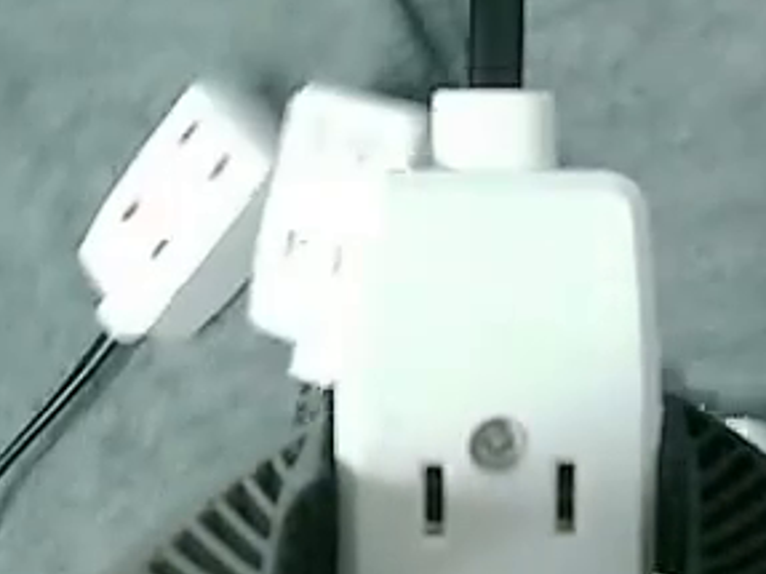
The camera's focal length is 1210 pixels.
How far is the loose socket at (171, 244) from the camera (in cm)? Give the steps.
Actual span ≈ 6.2 cm
Opposite edges: (110, 337), (266, 104)
Span in the image = √((266 − 110)² + (337 − 104)²) = 280 px
Depth = focal length × actual span ÷ span in the image = 1210 × 6.2 ÷ 280 = 26.8 cm
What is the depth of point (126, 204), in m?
0.272
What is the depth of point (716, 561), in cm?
10.2
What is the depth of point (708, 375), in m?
0.211
